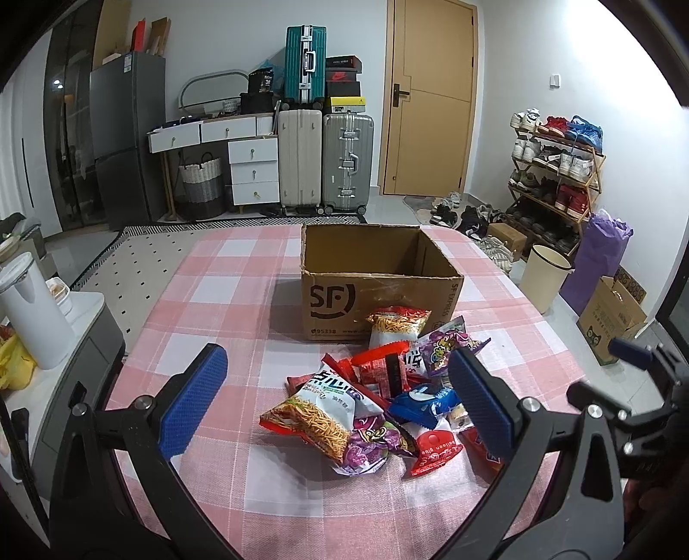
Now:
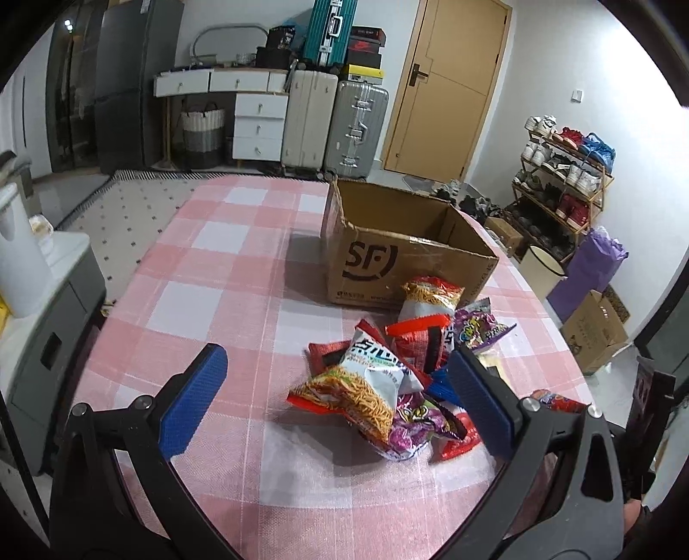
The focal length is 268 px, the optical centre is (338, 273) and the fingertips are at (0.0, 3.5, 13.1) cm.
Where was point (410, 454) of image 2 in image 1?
[363, 470]
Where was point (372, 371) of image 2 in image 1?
[323, 398]
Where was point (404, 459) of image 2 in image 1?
[361, 474]
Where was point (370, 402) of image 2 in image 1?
[322, 424]
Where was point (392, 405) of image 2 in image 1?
[347, 427]
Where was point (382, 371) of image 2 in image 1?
[332, 397]
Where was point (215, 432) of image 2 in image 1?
[207, 453]
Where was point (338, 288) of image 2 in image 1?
[311, 327]
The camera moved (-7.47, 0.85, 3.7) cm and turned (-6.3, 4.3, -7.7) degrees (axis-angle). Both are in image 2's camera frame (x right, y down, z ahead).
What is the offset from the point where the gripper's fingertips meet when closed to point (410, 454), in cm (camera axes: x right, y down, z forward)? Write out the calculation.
In image 1: (363, 470)
Lens distortion: too large to triangulate
Estimated depth ≈ 17.1 cm
Right of the camera ≈ 5.7 cm
Down from the camera ≈ 14.4 cm
Offset = (right, down, depth) - fingertips = (5.7, 14.4, 17.1) - (0.0, 3.5, 13.1) = (5.7, 10.9, 4.0) cm
Is that point where the fingertips would close? no
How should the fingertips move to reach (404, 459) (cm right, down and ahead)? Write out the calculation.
In image 1: (361, 474)
Lens distortion: too large to triangulate
Estimated depth ≈ 16.7 cm
Right of the camera ≈ 5.1 cm
Down from the camera ≈ 14.6 cm
Offset = (right, down, depth) - fingertips = (5.1, 14.6, 16.7) - (0.0, 3.5, 13.1) = (5.1, 11.1, 3.6) cm
Is that point where the fingertips would close? no
